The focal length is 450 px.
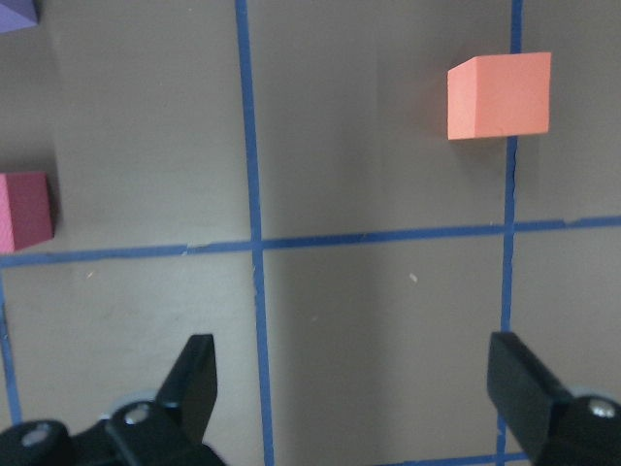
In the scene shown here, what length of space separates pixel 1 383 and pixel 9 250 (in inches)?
6.32

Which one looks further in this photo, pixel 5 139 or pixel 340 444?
pixel 340 444

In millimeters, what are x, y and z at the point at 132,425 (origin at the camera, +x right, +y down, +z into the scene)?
(-39, 41, 95)

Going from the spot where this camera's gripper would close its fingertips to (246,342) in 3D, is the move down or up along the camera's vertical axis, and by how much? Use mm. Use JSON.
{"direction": "down", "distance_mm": 66}

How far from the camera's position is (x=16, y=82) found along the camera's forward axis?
380 mm

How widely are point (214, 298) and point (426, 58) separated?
0.29 metres

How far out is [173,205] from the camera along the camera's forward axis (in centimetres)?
40.4

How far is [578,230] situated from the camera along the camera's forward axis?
0.43 metres

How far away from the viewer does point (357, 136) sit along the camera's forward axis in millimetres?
402

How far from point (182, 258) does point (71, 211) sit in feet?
0.34

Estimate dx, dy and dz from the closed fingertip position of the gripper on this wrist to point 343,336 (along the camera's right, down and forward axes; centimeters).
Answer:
(1.2, 6.2, 27.5)

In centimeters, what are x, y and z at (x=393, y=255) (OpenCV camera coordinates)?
(7.0, 2.3, 42.3)

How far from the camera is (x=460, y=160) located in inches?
16.20

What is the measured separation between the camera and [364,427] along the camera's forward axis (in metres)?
0.45

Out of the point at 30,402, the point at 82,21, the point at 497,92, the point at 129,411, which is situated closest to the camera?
the point at 129,411

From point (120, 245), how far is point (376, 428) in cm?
30.3

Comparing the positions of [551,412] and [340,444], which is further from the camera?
[340,444]

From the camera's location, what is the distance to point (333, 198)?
41.1 cm

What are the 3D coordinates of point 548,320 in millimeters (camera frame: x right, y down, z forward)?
(225, 88, 444)

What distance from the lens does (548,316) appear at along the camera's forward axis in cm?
44.3

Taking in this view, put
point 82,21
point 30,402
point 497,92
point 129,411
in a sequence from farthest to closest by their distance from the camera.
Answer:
point 30,402
point 82,21
point 497,92
point 129,411

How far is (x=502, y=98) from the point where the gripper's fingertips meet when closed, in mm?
265

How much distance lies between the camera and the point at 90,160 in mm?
394

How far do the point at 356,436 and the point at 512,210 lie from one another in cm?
26.7

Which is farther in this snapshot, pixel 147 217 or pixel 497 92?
pixel 147 217

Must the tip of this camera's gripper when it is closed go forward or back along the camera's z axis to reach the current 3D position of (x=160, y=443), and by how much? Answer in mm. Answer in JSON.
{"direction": "back", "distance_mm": 72}

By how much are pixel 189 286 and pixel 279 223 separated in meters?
0.10
